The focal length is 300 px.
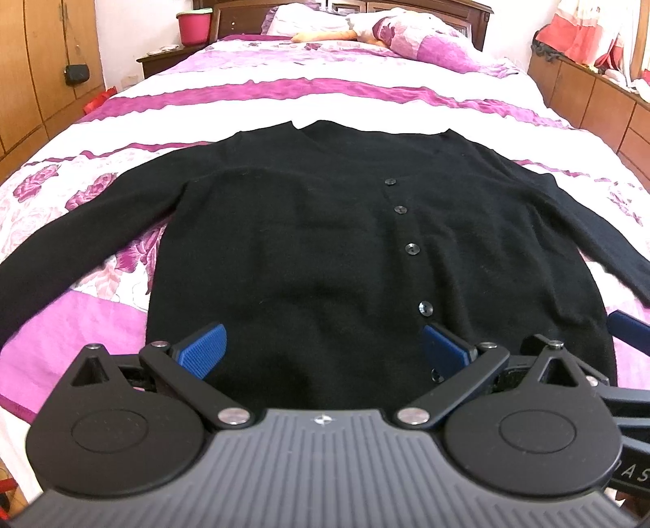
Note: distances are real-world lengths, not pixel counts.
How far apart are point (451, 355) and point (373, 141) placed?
35.3 cm

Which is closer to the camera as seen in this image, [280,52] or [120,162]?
[120,162]

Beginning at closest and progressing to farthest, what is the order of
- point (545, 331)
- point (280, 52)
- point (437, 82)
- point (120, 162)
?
1. point (545, 331)
2. point (120, 162)
3. point (437, 82)
4. point (280, 52)

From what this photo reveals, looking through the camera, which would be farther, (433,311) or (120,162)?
(120,162)

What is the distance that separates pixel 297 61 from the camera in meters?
0.886

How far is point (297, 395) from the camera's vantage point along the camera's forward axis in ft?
0.551

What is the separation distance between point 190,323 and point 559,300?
0.311 m

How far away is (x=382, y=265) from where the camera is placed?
23.6 centimetres

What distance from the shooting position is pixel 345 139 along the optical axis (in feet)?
1.283

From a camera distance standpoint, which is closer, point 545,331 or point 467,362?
point 467,362

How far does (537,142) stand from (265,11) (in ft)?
6.145

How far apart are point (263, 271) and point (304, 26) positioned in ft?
6.117

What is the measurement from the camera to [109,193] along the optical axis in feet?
0.926

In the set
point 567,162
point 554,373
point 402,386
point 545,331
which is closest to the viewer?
point 554,373

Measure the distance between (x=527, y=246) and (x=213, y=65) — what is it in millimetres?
1188

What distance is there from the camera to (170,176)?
30.5 centimetres

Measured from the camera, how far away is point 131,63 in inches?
67.15

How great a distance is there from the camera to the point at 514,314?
8.25 inches

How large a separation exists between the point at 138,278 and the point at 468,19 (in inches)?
96.35

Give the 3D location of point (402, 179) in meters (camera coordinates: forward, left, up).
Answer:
(0.327, -0.088, 0.084)

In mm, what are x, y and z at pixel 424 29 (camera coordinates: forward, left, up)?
(890, -390, 877)

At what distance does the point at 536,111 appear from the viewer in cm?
69.8

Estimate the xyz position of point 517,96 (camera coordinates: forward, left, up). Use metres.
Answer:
(0.718, -0.610, 0.500)
